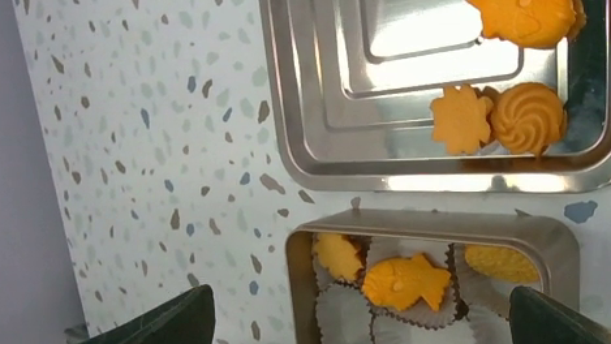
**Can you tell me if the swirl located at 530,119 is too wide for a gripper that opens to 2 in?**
No.

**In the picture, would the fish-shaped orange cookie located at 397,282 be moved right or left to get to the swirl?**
Right.

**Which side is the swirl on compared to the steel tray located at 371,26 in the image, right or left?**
Right.

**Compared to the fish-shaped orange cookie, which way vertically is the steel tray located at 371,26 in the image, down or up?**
Up.

